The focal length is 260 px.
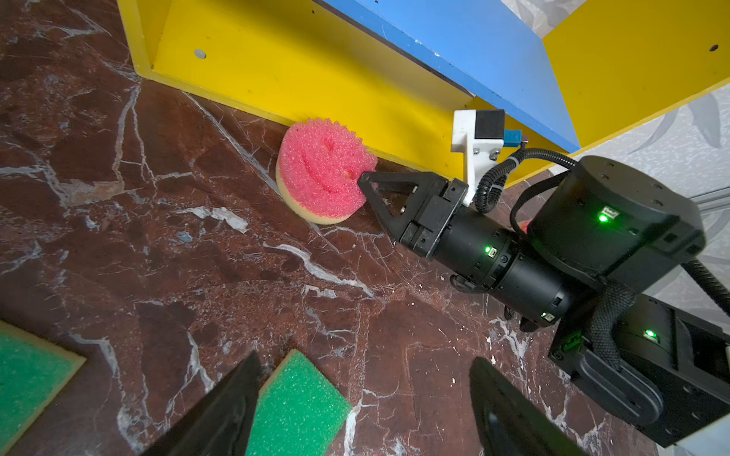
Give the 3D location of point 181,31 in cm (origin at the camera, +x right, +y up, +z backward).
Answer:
(-17.5, 17.6, -24.6)

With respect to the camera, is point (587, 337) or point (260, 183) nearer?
point (587, 337)

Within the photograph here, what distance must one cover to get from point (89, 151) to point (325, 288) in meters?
0.213

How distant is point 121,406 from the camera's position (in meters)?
0.165

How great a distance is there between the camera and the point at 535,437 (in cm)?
6.0

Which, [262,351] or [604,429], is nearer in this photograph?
[262,351]

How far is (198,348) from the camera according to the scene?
19.3 centimetres

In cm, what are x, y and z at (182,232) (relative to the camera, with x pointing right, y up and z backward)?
(-14.8, -0.4, -21.0)

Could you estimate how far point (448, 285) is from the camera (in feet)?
1.144

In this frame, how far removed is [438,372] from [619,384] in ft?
0.553

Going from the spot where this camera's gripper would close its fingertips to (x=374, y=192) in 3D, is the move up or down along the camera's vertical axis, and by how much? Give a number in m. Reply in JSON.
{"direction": "up", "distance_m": 0.083}

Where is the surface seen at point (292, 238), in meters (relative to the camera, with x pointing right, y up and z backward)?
(-0.071, -0.011, -0.255)

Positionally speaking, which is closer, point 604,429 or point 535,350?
point 535,350

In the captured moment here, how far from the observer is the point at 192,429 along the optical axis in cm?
6.2

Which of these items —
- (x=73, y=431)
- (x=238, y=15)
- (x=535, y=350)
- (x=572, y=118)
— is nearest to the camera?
(x=73, y=431)

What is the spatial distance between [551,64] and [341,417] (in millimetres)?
541

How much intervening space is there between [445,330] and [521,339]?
0.165m

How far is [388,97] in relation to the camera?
15.05 inches

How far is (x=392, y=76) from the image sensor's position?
403mm

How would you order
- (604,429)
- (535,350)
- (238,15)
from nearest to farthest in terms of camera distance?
(238,15)
(535,350)
(604,429)

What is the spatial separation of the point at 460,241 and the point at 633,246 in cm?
10.2

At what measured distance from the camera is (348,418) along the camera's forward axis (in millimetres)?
233

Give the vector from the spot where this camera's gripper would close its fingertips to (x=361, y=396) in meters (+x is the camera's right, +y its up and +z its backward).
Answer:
(-0.001, -0.101, -0.151)

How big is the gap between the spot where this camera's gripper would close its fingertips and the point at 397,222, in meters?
0.153

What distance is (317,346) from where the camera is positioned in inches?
9.35

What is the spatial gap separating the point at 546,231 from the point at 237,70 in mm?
315

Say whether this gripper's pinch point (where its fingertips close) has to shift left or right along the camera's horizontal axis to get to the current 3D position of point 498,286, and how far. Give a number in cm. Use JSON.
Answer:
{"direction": "right", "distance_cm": 11.3}
